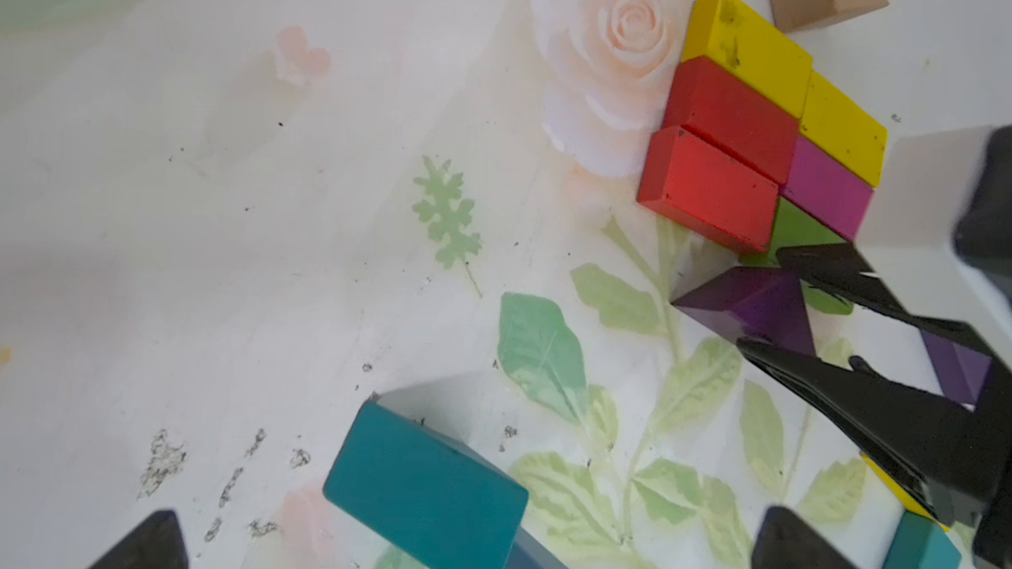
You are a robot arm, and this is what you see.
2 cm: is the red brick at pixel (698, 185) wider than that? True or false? true
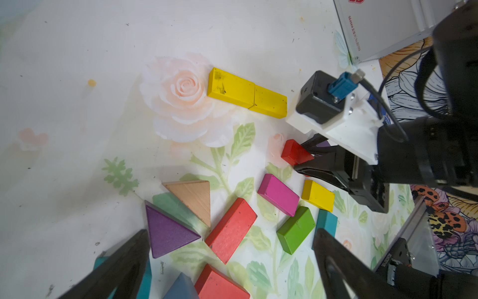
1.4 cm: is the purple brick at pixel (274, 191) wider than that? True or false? true
